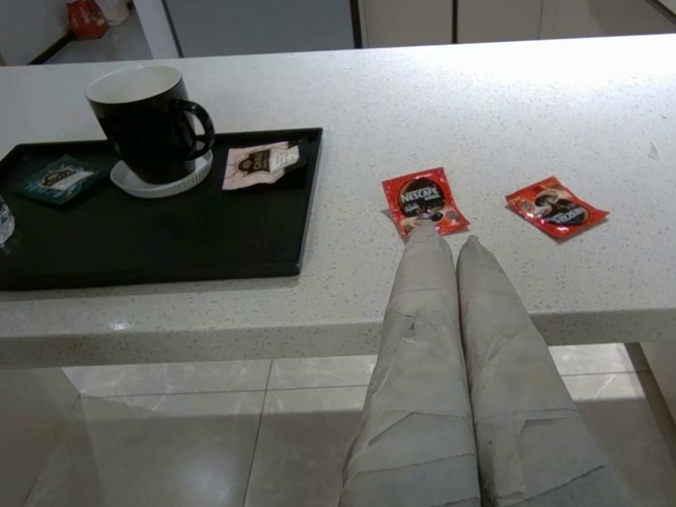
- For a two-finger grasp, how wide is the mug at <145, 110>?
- About 0.086 metres across.
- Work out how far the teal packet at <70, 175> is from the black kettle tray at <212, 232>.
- I get 0.206 metres.
